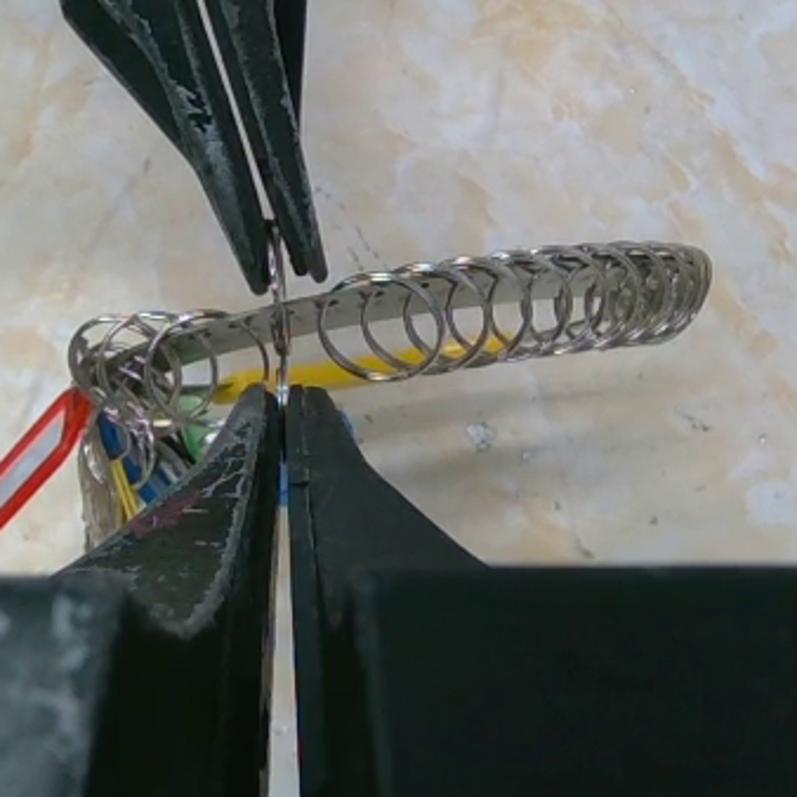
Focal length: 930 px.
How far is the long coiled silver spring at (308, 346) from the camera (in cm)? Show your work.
Real size ≈ 12.8 cm
Endpoints: (80, 384), (710, 280)
Apparent size = √((710 − 80)² + (384 − 280)²) = 639 px
Depth = focal length × real size ÷ apparent size = 930 × 12.8 ÷ 639 = 18.6 cm
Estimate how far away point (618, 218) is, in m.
0.308
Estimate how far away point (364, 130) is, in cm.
32.2
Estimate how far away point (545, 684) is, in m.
0.032
